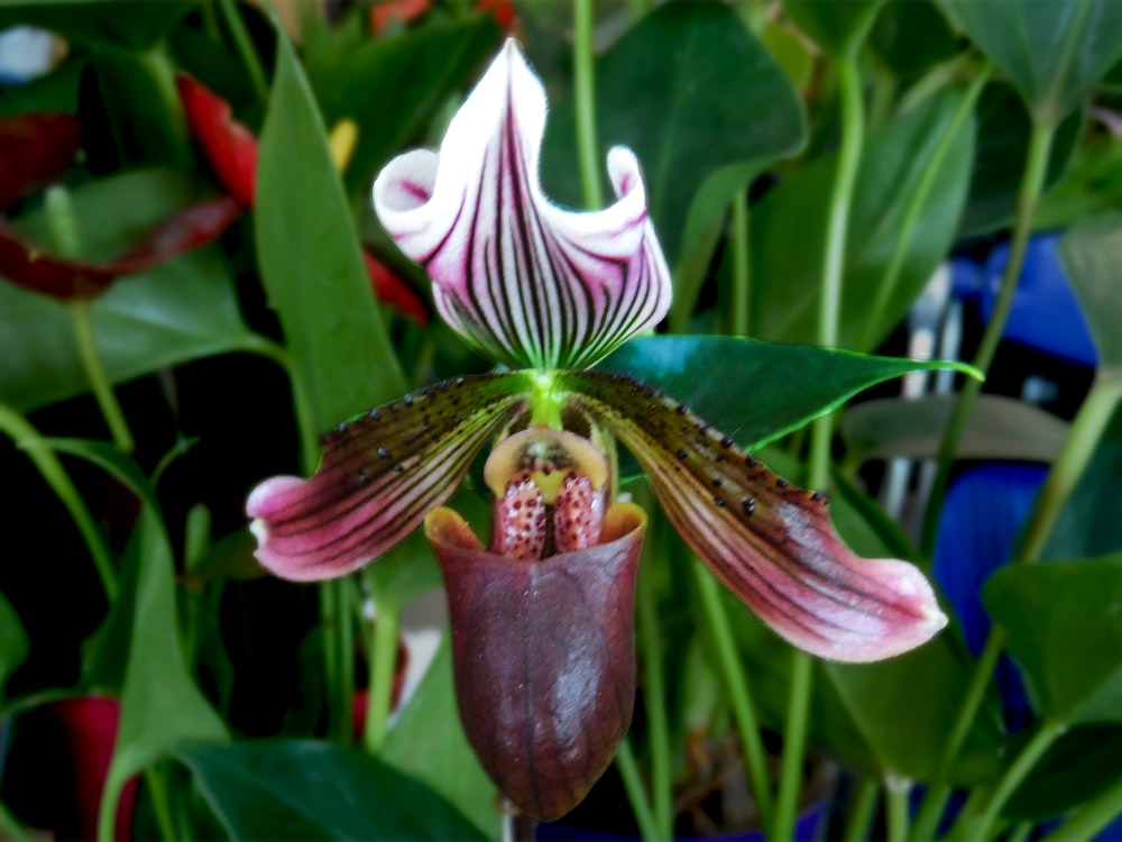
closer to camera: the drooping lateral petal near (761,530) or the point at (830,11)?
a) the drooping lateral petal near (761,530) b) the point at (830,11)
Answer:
a) the drooping lateral petal near (761,530)
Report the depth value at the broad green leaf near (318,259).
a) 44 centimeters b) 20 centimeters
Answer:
b) 20 centimeters
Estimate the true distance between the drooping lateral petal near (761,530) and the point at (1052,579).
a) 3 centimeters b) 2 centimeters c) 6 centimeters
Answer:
c) 6 centimeters
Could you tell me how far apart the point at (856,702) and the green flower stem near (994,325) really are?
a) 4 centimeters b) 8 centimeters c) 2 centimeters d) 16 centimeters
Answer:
b) 8 centimeters
